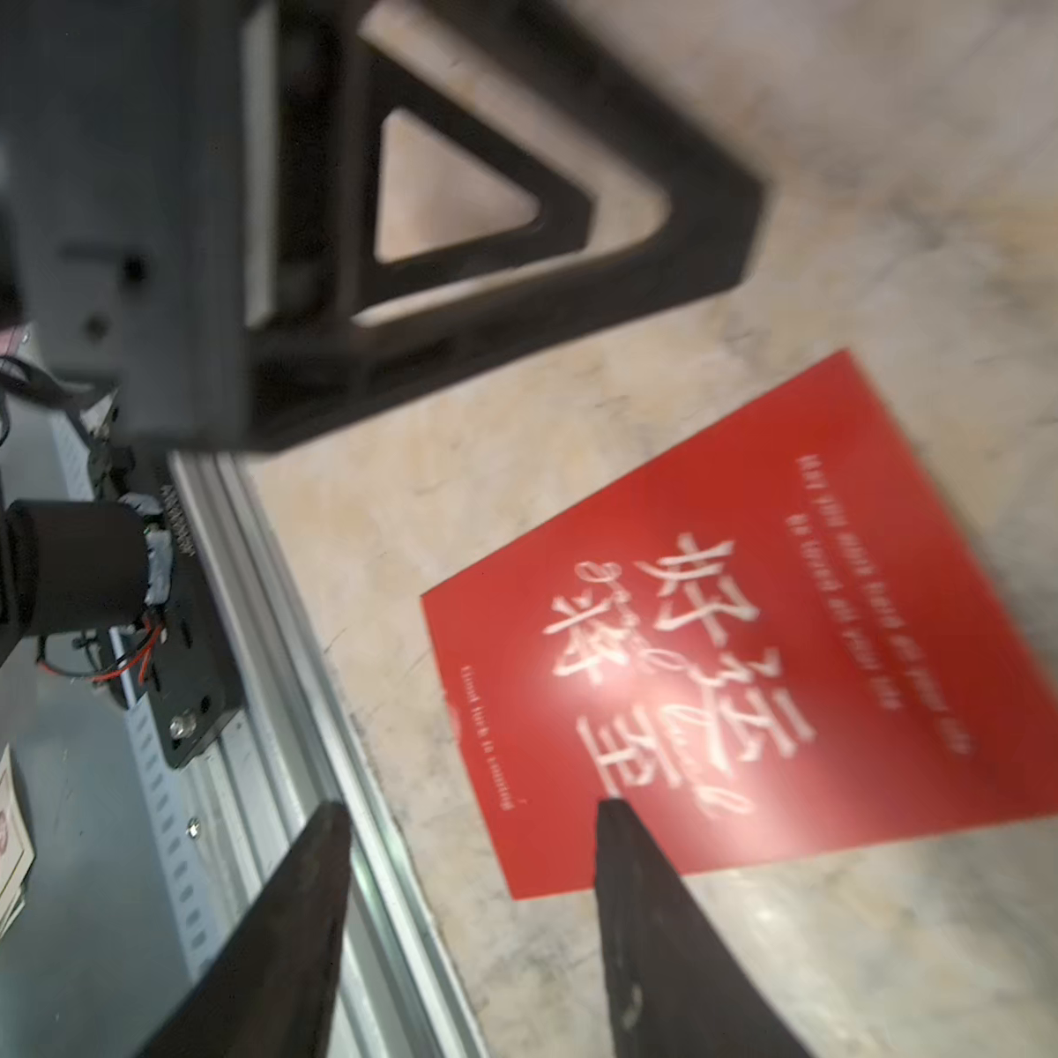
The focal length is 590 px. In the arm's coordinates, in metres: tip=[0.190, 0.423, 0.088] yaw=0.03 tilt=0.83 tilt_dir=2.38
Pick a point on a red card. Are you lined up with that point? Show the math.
Red card: pixel (739, 651)
Going straight down, the gripper lands at: (649, 736)
Gap right in the image ~ 0.023 m
Gap up in the image ~ 0.022 m
Image right, in the arm's axes = (cos(yaw), sin(yaw)) = (cos(0.03), sin(0.03)) = (1.000, 0.030)
Image up, in the arm's axes = (-sin(yaw), cos(yaw)) = (-0.030, 1.000)
Move = gap right * image right + gap up * image up = 0.023 * (1.000, 0.030) + 0.022 * (-0.030, 1.000) = (0.022, 0.023) m
Goal = tip + move = (0.190, 0.423) + (0.022, 0.023) = (0.212, 0.446) m
Distance to move = sqrt(0.022**2 + 0.023**2) = 0.032 m
Lined up (within 0.02 m)? 0.032 >= 0.02, so no
